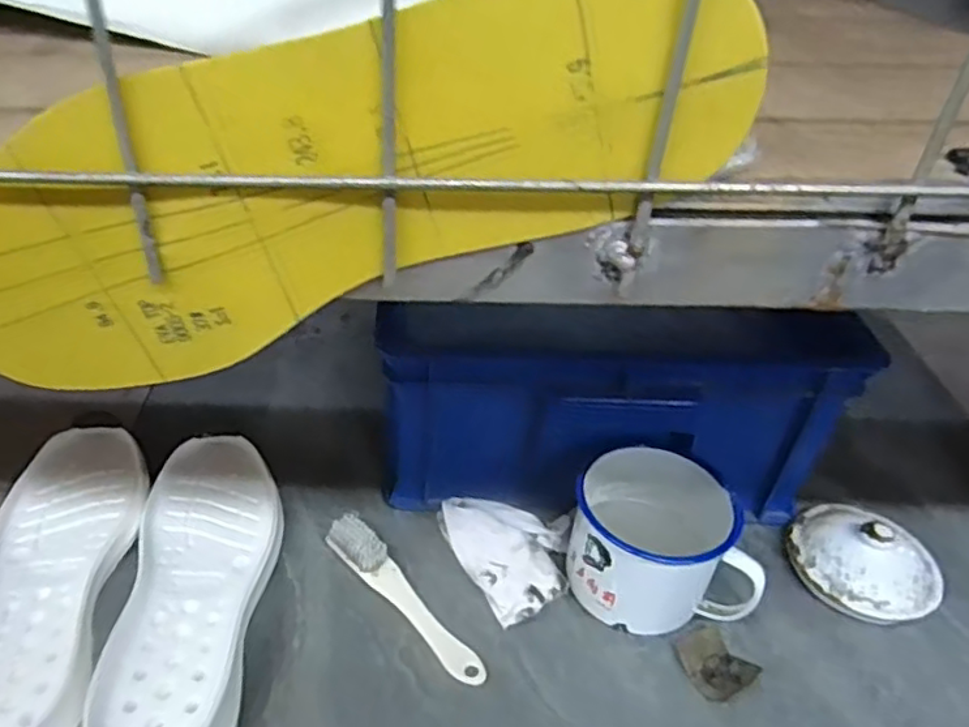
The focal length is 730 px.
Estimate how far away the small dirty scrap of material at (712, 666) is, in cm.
50.1
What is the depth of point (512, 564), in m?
0.535
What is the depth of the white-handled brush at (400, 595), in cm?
53.8
